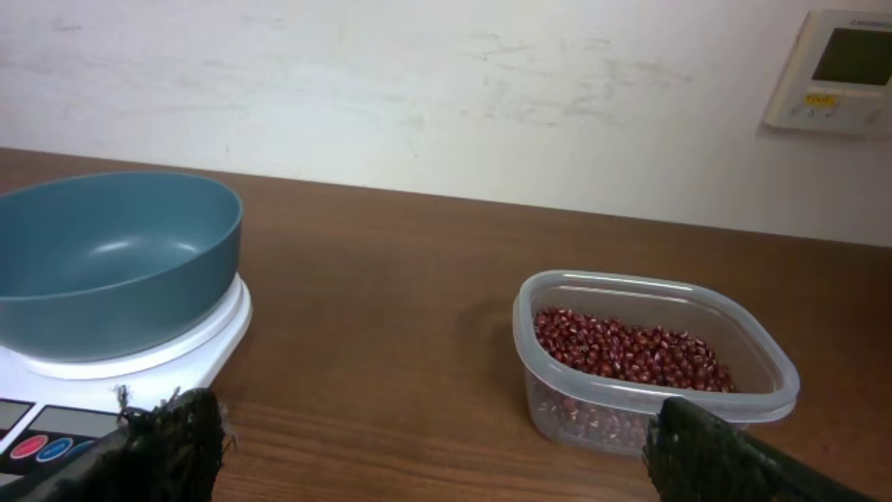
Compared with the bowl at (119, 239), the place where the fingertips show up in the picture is lower.
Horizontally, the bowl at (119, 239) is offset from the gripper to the left.
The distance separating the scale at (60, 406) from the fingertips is 282 millimeters.
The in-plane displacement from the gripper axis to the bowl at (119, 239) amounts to 257 millimeters to the left and 68 millimeters down.
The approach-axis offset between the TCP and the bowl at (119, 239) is 253 millimeters.
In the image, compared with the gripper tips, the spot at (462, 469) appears lower.
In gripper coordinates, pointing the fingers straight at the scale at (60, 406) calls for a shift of 222 millimeters to the left and 119 millimeters down.
